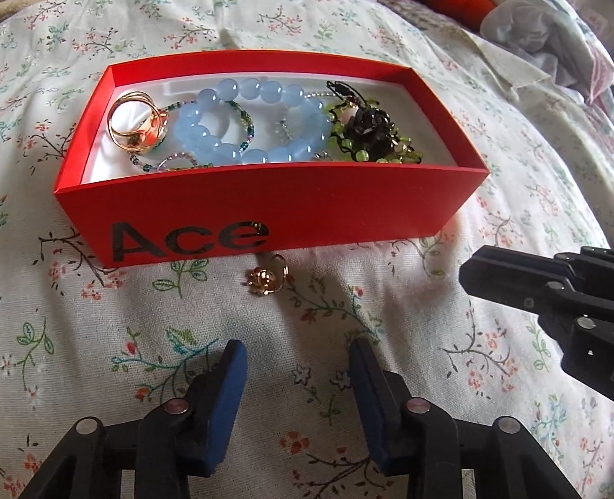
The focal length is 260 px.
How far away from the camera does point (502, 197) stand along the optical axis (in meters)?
0.220

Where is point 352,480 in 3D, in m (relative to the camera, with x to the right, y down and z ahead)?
(0.019, 0.094, 0.098)

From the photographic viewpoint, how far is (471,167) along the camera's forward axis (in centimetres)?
13.1

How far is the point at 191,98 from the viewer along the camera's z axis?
140 mm

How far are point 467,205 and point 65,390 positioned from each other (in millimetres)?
253

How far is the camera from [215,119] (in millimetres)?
137

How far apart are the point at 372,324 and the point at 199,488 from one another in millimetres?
100

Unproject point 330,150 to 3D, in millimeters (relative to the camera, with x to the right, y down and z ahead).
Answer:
(11, -44, 133)

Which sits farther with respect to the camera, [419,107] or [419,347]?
[419,107]

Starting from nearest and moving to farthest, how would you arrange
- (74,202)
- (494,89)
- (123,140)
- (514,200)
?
(74,202)
(123,140)
(514,200)
(494,89)

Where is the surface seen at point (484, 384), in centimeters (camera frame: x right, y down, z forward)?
(9.1, 6.8, 12.7)

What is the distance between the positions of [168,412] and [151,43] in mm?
351

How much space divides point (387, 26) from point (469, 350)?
1.451 feet

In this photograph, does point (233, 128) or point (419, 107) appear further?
point (419, 107)

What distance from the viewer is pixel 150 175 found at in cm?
8.7

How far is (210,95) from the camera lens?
13.4cm

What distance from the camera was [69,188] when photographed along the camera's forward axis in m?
0.079

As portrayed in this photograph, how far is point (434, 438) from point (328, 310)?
0.079 m

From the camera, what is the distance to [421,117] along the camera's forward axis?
15.7cm

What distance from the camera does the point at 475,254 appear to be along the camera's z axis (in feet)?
0.437

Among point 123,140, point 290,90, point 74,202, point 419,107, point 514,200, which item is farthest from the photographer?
point 514,200

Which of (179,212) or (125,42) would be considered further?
(125,42)

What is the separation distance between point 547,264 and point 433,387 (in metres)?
0.078
